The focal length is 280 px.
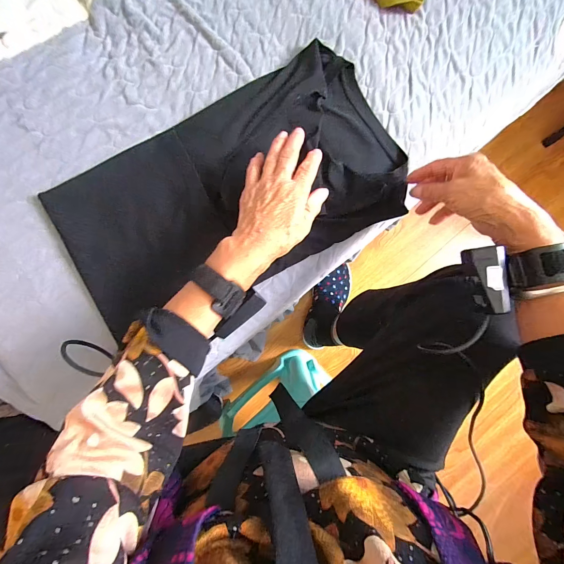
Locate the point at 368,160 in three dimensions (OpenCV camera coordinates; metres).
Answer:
(0.123, -0.173, 0.397)

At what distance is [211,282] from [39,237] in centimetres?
28.9

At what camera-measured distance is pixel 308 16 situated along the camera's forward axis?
1.374ft

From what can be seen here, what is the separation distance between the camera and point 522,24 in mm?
421

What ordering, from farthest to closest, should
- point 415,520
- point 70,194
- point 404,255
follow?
point 404,255 → point 70,194 → point 415,520

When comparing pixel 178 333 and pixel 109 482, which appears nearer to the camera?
pixel 109 482

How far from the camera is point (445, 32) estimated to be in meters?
0.419

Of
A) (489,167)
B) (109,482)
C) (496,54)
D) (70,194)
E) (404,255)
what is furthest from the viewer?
(404,255)

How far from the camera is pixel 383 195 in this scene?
39.4cm

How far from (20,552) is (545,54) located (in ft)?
2.618

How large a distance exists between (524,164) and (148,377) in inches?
47.08

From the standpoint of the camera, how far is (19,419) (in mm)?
412

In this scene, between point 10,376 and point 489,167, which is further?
point 10,376

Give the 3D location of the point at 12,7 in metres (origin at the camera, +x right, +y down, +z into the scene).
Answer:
(-0.378, -0.386, 0.392)

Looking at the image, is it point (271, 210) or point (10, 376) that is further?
point (10, 376)

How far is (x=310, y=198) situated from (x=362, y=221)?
0.359 ft

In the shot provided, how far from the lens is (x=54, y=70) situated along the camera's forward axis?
1.304ft

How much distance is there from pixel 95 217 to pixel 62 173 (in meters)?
0.087

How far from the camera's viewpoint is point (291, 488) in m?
0.241

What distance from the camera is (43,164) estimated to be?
0.389m

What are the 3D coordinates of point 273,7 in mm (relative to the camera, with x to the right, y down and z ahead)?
(-13, -412, 420)

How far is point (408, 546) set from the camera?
0.659 ft

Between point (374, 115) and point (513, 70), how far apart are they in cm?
23.0
